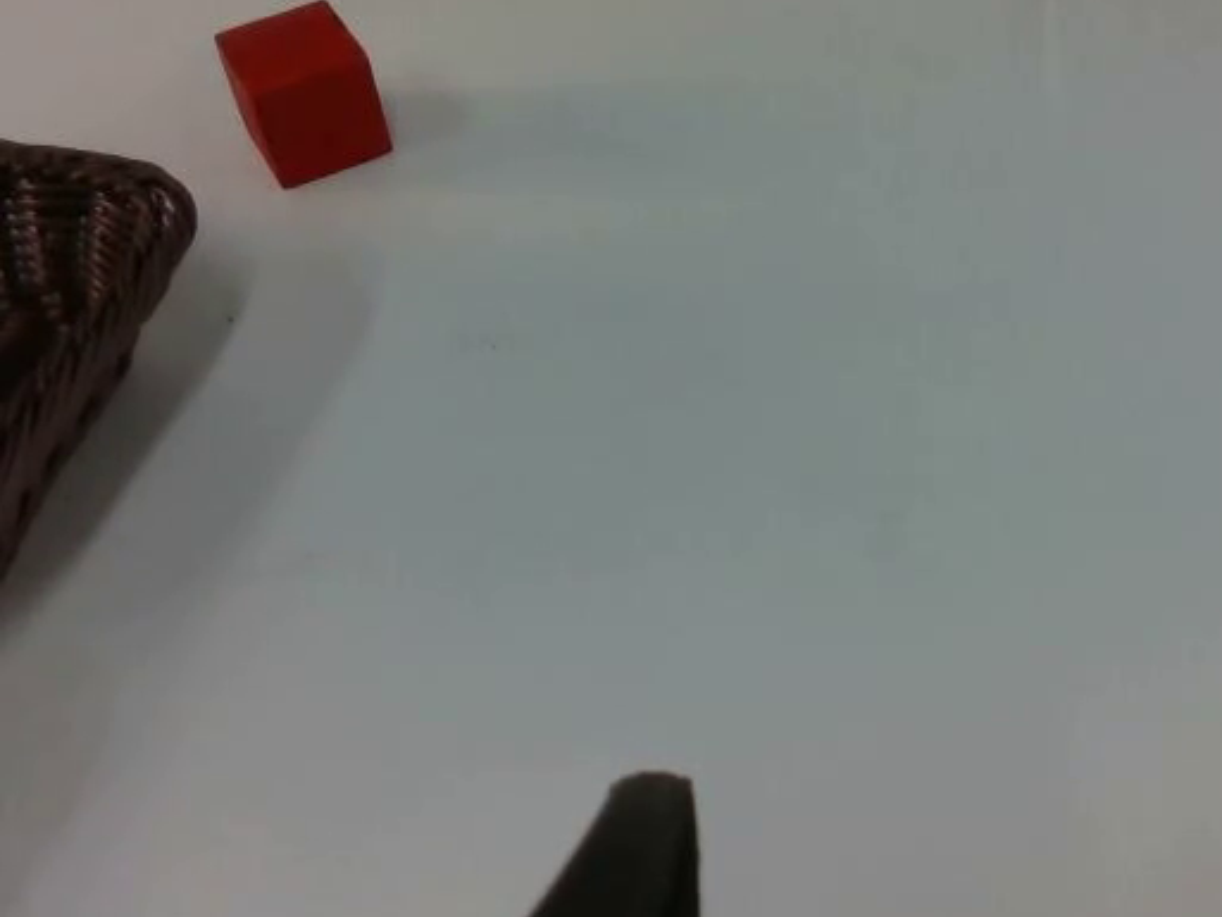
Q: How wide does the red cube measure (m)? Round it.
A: around 0.05 meters
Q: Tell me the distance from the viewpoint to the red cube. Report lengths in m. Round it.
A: around 0.58 meters
